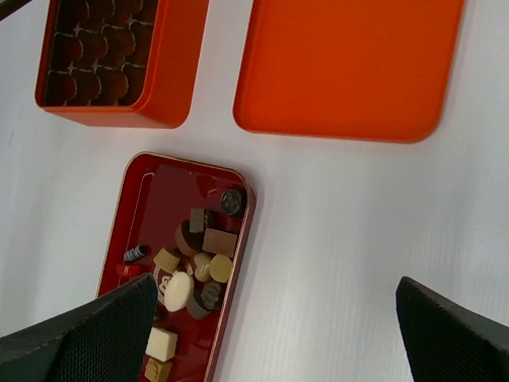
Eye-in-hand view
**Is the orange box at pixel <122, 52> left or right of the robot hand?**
left

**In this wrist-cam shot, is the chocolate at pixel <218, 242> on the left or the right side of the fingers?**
left

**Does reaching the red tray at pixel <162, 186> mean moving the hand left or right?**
left

